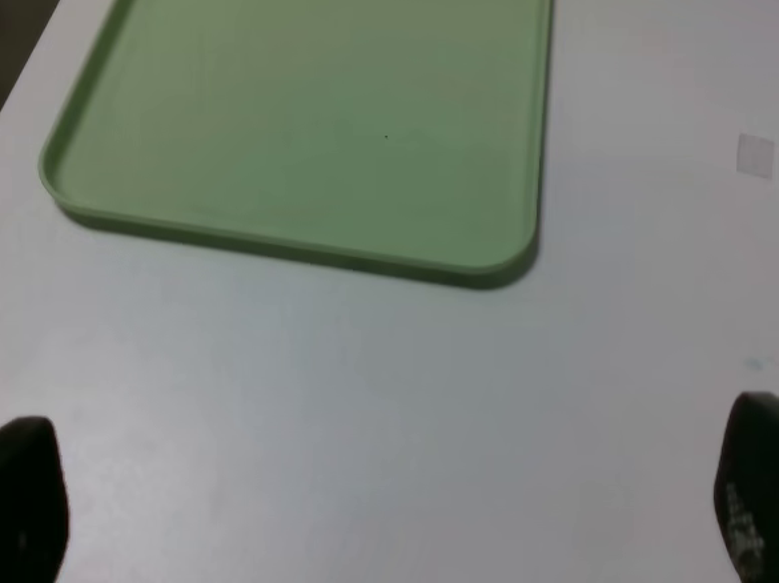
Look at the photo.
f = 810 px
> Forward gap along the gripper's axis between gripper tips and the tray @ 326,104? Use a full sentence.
The along-axis distance from the fingertips to the tray @ 326,104 works out to 351 mm.
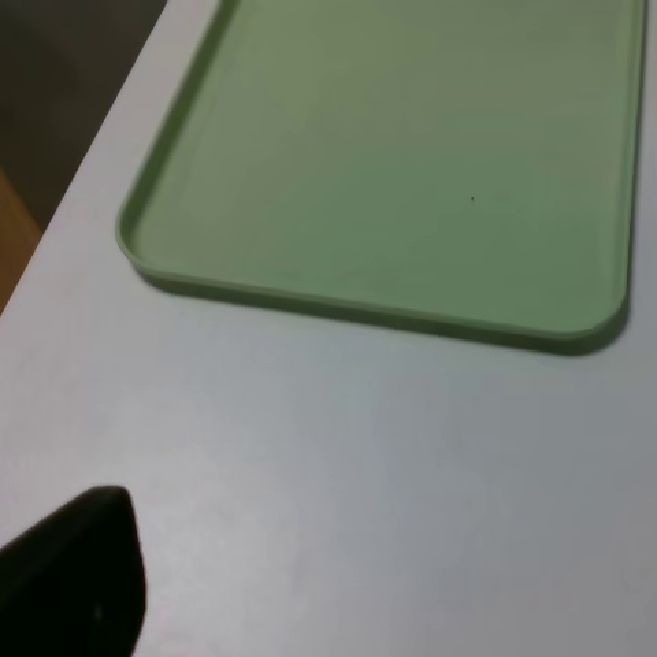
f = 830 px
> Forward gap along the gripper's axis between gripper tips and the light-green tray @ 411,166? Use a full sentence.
The along-axis distance from the fingertips to the light-green tray @ 411,166 works out to 350 mm.
